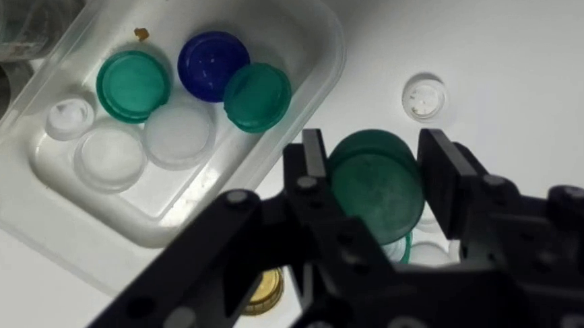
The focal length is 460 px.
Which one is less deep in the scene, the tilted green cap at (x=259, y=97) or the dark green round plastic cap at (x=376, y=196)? The dark green round plastic cap
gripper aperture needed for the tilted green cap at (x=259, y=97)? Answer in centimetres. 4.1 cm
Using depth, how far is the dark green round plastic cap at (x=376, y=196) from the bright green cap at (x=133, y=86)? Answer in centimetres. 16.1 cm
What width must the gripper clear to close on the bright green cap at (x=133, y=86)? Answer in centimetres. 4.0 cm
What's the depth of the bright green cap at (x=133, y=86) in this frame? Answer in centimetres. 25.8 cm
